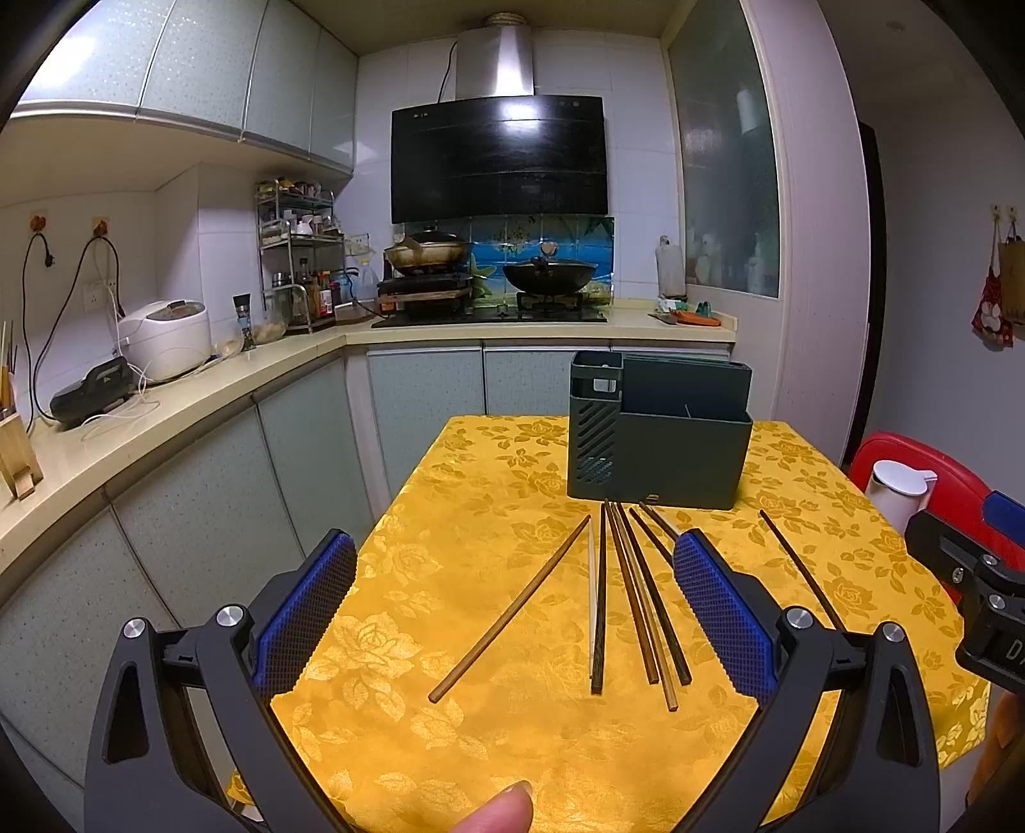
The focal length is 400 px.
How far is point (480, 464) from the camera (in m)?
0.56
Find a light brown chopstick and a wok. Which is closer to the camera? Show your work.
Light brown chopstick: at (503, 620), depth: about 29.7 cm
Wok: at (539, 276), depth: about 116.8 cm
Compare the depths: 29.7 < 116.8
Closer: light brown chopstick
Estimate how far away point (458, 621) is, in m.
0.30
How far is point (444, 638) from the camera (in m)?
0.28
